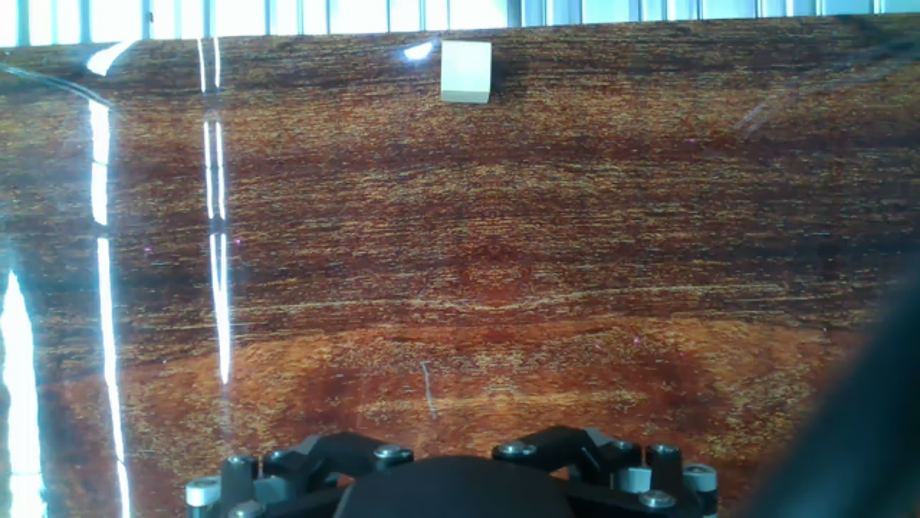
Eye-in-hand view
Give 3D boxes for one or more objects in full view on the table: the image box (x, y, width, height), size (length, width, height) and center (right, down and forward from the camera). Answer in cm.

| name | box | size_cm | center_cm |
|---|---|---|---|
| white cube block | [441, 40, 51, 64] | [3.2, 2.9, 2.7] | [0.4, -11.5, 40.9] |

